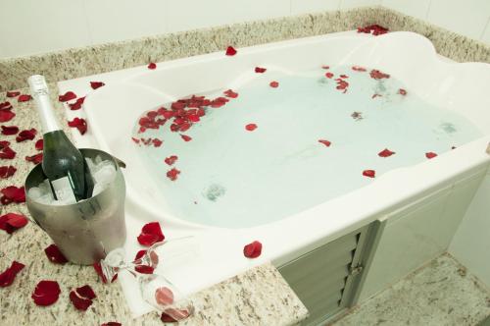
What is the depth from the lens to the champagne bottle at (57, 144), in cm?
62.1
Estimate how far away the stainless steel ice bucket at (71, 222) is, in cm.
60.7
